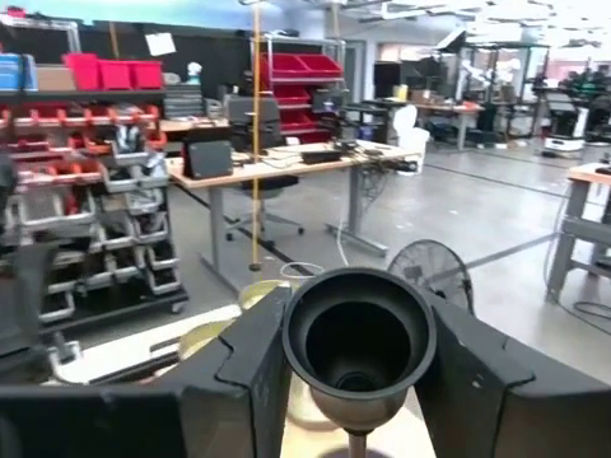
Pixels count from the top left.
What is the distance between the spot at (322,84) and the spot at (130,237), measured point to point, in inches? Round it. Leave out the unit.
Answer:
154
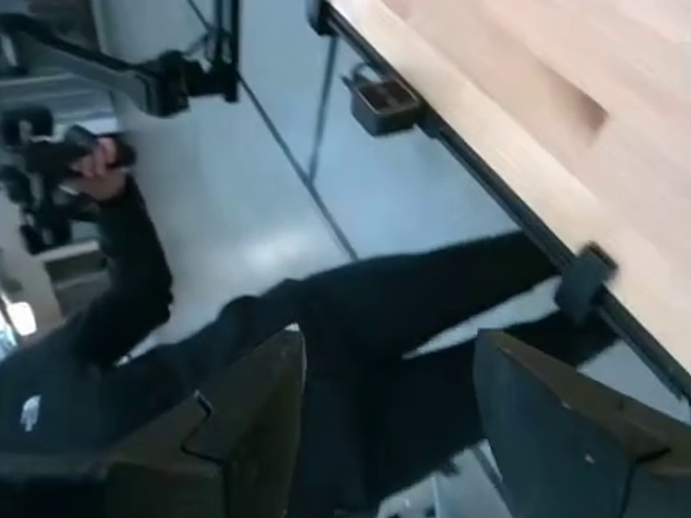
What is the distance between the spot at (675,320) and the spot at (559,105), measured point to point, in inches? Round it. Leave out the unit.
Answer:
6
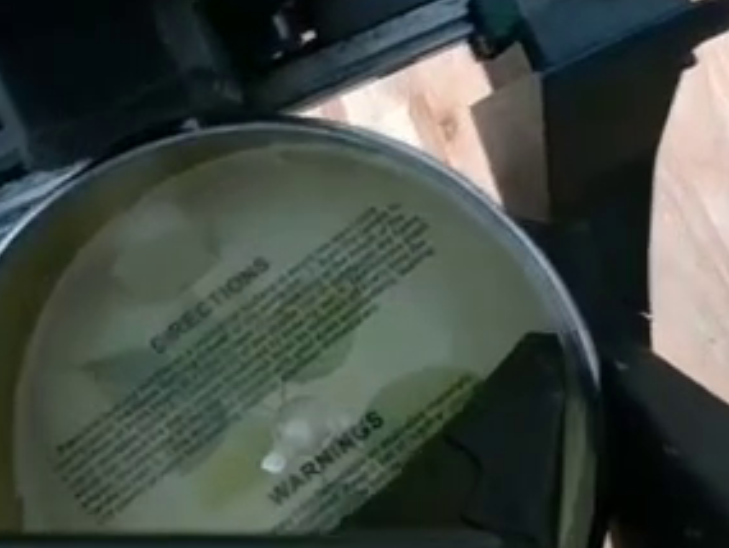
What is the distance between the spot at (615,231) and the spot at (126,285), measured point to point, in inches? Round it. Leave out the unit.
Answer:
3
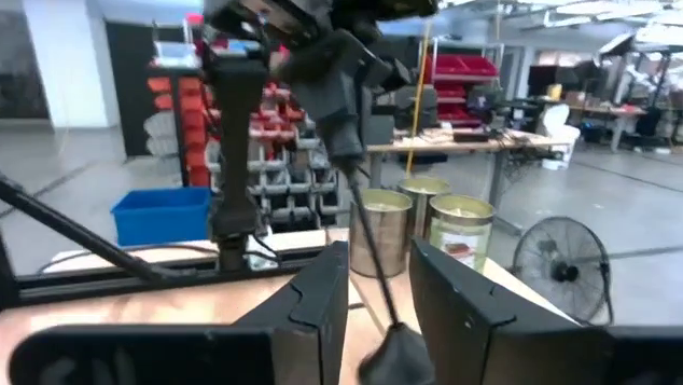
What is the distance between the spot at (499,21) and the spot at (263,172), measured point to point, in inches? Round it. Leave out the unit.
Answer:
193
